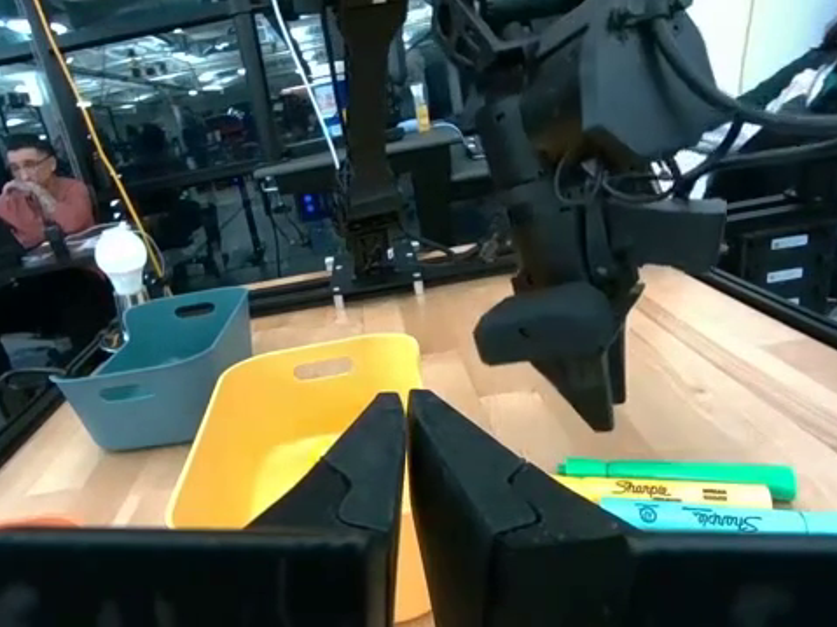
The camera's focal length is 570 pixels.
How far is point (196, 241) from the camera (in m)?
3.543
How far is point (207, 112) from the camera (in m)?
3.384
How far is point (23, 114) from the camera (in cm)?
336.8
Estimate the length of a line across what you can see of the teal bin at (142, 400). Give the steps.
Real size ≈ 18.8 cm
Opposite edges: (92, 435), (247, 299)
Apparent size = √((247 - 92)² + (435 - 299)²) = 206 px
